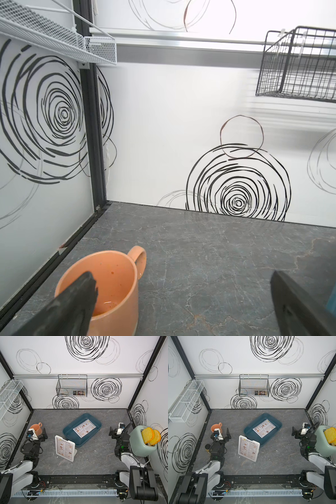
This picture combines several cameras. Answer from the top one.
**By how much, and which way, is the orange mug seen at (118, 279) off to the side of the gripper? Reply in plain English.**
For the fingers to line up with the orange mug seen at (118, 279), the hand should shift 9.0 cm to the left.

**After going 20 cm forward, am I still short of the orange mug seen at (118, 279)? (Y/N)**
N

